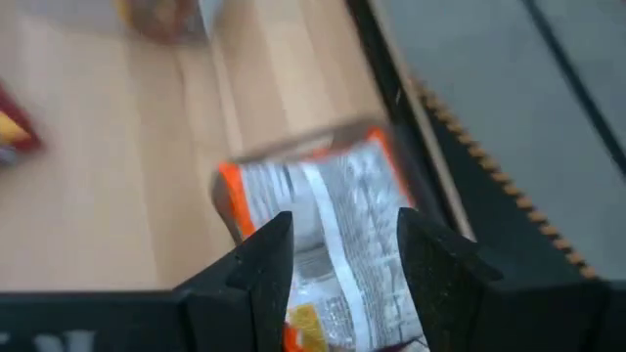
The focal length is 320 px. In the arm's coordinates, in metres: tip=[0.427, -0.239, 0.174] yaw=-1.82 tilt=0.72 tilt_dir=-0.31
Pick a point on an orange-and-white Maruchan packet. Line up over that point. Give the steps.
Orange-and-white Maruchan packet: at (328, 211)
Spot straight below the gripper: (323, 253)
Offset right in the picture ≈ 0.003 m
Offset up in the picture ≈ 0.024 m
Picture right, in the arm's axes = (cos(yaw), sin(yaw)) = (cos(-1.82), sin(-1.82)) = (-0.247, -0.969)
Picture up, in the arm's axes = (-sin(yaw), cos(yaw)) = (0.969, -0.247)
Move = offset right × picture right + offset up × picture up = 0.003 × (-0.247, -0.969) + 0.024 × (0.969, -0.247) = (0.023, -0.009) m
Target = tip + move = (0.427, -0.239) + (0.023, -0.009) = (0.450, -0.248) m
Length of the move = √(0.023² + (-0.009)²) = 0.025 m
Lined up already (within 0.02 m)? 0.025 ≥ 0.02, so no
